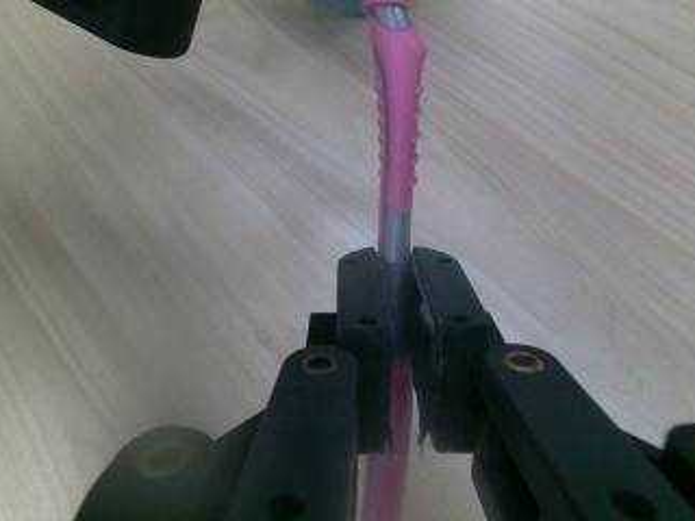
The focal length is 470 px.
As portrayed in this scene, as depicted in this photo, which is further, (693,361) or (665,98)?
(665,98)

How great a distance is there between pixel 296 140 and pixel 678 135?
0.17 meters

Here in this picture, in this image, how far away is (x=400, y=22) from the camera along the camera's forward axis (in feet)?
0.26

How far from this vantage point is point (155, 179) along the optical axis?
0.768ft

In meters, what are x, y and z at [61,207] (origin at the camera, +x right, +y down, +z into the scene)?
(-0.143, -0.027, 0.236)

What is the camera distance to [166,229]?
22.1 centimetres

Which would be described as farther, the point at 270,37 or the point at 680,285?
the point at 270,37

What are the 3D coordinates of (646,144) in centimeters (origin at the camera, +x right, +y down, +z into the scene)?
(12.8, -5.0, 20.0)

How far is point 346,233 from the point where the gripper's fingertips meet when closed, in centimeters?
9.5

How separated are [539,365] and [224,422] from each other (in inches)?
5.61

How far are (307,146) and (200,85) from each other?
0.08 metres

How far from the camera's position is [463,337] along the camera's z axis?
7.4cm

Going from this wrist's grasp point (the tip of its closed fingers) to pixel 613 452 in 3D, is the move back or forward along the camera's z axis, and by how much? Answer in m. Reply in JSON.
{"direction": "back", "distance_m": 0.062}

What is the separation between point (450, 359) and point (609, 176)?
6.39 inches

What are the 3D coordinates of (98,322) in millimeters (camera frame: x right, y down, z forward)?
(-108, 27, 206)

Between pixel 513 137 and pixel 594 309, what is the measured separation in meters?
0.08

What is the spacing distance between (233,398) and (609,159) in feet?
0.61

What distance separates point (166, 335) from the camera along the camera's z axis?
0.20 metres

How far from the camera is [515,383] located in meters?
0.07

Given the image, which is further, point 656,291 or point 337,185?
point 337,185

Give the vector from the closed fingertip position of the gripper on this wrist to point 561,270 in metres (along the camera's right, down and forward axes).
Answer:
(0.074, -0.003, 0.072)

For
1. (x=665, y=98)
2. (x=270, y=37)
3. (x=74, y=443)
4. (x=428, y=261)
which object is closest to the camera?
(x=428, y=261)

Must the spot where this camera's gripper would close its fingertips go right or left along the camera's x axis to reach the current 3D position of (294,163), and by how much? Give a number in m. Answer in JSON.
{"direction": "left", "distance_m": 0.035}

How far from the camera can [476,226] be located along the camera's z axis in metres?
0.20

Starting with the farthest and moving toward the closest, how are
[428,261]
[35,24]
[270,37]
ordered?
[35,24], [270,37], [428,261]

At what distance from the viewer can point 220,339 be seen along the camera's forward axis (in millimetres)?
194

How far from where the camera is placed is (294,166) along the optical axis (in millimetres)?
224
